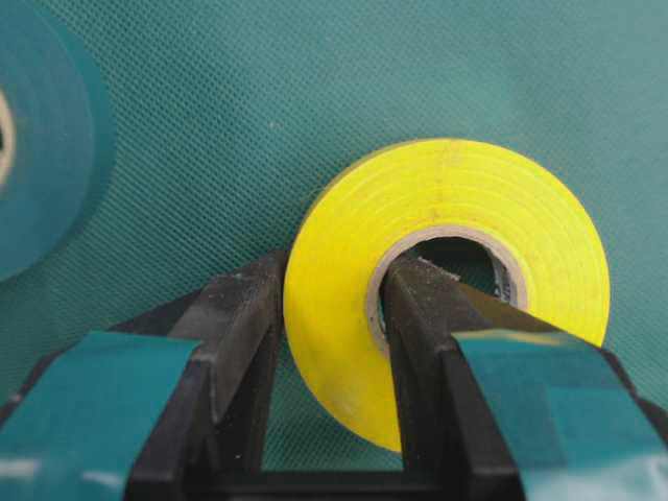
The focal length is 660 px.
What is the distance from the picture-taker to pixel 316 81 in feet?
0.56

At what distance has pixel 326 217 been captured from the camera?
146 millimetres

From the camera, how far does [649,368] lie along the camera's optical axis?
0.19 meters

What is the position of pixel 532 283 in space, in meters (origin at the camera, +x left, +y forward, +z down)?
(-0.046, 0.147, 0.008)

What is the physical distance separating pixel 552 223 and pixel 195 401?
0.09 meters

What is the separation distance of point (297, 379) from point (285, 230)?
0.04 m

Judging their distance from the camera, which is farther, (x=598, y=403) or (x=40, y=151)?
(x=40, y=151)

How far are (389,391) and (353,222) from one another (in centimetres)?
4.0

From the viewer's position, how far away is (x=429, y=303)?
12.1 centimetres

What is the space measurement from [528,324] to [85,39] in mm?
127

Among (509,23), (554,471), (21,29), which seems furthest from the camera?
(509,23)

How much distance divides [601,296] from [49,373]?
4.52 inches

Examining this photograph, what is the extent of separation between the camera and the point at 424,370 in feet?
0.34

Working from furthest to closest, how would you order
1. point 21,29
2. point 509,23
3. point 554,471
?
point 509,23 > point 21,29 > point 554,471

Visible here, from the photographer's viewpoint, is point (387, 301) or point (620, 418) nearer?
point (620, 418)

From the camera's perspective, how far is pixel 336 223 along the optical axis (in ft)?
0.48

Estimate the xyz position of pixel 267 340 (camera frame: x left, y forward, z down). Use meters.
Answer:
(0.012, 0.139, 0.020)

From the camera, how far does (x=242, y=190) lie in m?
0.17

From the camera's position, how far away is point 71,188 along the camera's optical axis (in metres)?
0.15

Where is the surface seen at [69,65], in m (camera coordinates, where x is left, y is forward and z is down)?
(0.058, 0.150, -0.041)

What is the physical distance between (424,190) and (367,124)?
0.04 metres

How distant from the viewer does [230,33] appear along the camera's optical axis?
0.17 m

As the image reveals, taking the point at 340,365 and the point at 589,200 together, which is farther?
the point at 589,200
